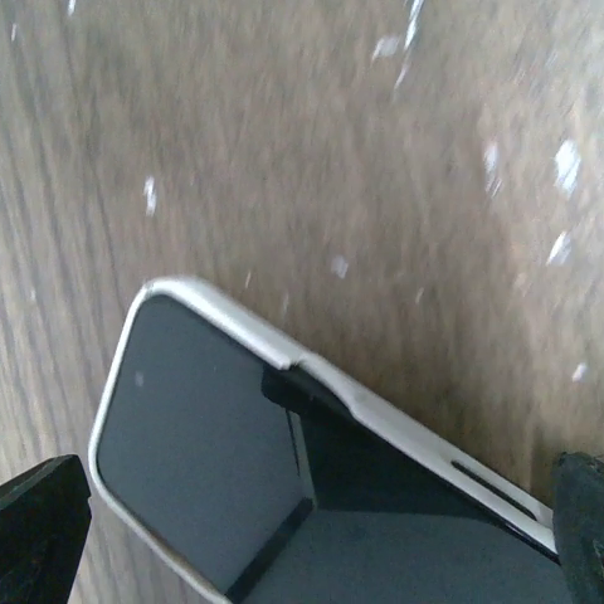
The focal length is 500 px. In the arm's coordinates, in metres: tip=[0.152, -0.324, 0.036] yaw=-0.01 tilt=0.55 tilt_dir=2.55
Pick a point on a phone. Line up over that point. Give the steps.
Phone: at (271, 477)
Going straight down, the gripper lands at: (352, 450)
Gap right in the image ≈ -0.023 m
Gap up in the image ≈ -0.012 m
Image right, in the arm's axes = (cos(yaw), sin(yaw)) = (cos(-0.01), sin(-0.01)) = (1.000, -0.010)
Image up, in the arm's axes = (-sin(yaw), cos(yaw)) = (0.010, 1.000)
Move = gap right × image right + gap up × image up = -0.023 × (1.000, -0.010) + (-0.012) × (0.010, 1.000) = (-0.023, -0.012) m
Target = tip + move = (0.152, -0.324) + (-0.023, -0.012) = (0.129, -0.336) m
Length of the move = √((-0.023)² + (-0.012)²) = 0.026 m
Already lined up (within 0.02 m)? 0.026 ≥ 0.02, so no
